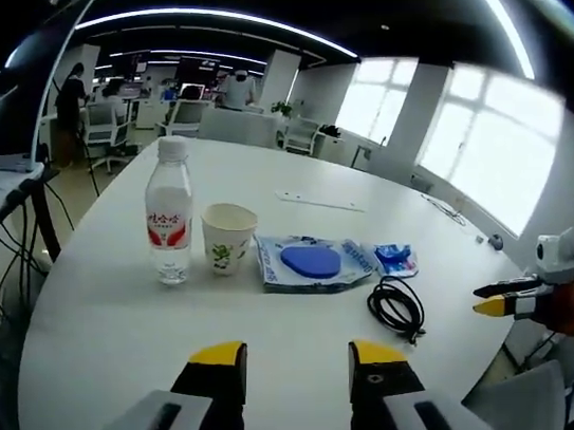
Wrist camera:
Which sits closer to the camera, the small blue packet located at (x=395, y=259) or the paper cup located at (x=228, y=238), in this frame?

The paper cup.

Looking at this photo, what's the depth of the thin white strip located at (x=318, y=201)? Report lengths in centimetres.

Approx. 62.7 cm.

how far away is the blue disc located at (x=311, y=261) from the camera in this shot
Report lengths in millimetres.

Approx. 363 mm.

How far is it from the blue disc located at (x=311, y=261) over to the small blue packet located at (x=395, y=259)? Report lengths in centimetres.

Approx. 20.5 cm.

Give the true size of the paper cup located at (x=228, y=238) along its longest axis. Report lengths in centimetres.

Approx. 9.3 cm.

